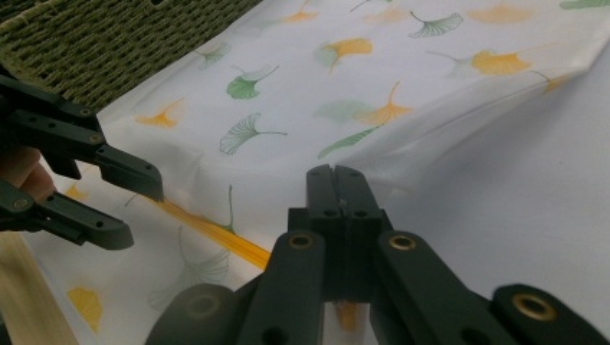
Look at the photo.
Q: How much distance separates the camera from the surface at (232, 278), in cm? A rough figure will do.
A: Maybe 19cm.
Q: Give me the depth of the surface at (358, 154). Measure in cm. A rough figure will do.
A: The camera is 15cm from the surface at (358, 154).
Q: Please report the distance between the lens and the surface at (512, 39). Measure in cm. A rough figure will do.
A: I'd estimate 26cm.
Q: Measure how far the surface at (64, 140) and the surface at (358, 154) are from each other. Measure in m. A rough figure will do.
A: Straight line: 0.16m.
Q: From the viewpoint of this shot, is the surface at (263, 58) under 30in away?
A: yes
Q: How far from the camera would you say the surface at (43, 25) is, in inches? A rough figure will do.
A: Somewhere near 12in.
